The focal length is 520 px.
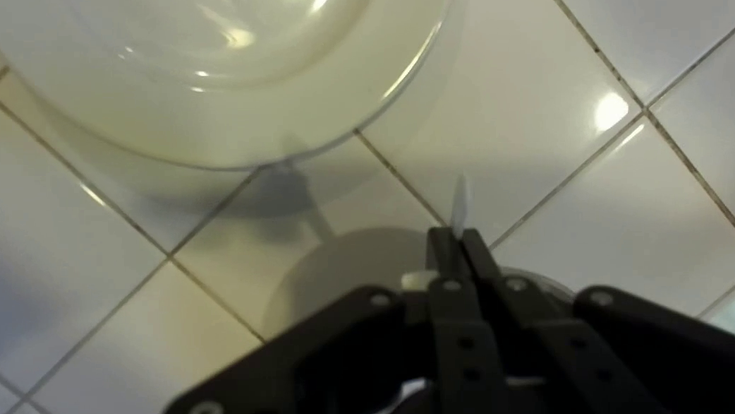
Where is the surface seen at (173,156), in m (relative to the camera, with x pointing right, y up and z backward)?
(-0.086, 0.023, -0.230)

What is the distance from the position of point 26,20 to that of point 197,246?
0.12m

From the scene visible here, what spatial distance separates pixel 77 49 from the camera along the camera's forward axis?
0.730 ft

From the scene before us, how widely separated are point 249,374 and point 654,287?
0.26 metres

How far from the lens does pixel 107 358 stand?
0.27 metres

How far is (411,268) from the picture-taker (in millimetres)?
274

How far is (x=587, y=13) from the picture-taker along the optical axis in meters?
0.25

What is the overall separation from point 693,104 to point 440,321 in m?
0.23

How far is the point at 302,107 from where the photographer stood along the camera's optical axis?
0.762ft

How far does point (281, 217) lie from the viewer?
0.26 m

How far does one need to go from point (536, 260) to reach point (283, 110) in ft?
0.51

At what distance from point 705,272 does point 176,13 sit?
303 mm

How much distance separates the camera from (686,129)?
267mm

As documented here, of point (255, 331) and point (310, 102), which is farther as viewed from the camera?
point (255, 331)

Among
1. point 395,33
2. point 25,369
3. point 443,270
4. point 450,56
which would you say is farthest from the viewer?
point 25,369

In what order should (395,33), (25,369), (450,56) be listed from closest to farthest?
1. (395,33)
2. (450,56)
3. (25,369)

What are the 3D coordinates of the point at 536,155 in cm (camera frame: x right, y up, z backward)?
(8.6, 2.6, -26.4)

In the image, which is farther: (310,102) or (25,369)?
(25,369)

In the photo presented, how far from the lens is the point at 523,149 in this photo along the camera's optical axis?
0.864ft

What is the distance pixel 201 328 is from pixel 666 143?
0.26 metres

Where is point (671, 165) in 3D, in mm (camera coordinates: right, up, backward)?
(158, 22, -271)

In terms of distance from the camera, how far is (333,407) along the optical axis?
107 mm
